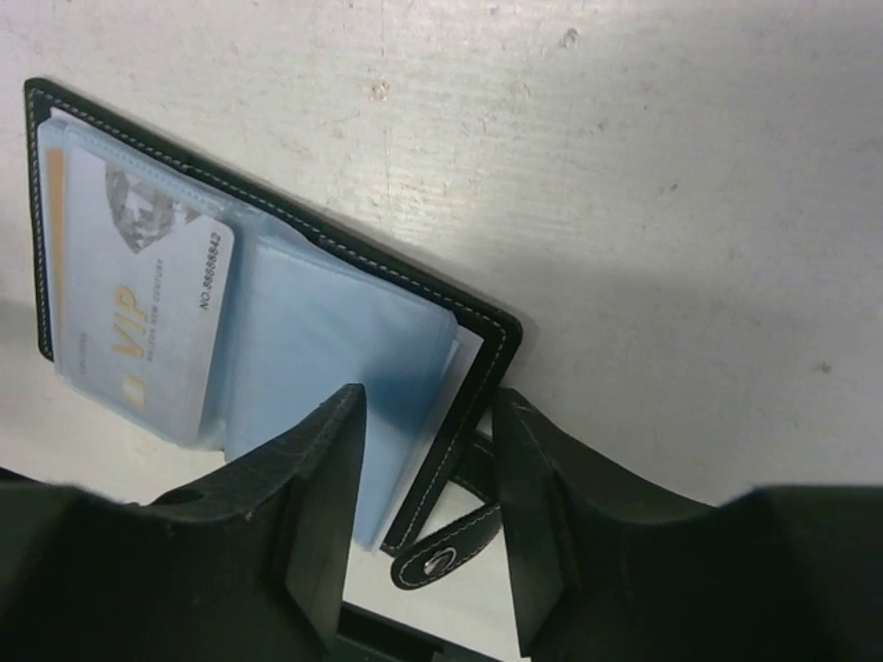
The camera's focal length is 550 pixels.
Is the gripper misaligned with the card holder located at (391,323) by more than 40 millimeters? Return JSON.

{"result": false}

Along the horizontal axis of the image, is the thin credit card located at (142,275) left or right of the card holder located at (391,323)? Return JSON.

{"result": "left"}

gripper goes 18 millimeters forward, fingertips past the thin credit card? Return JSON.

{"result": false}

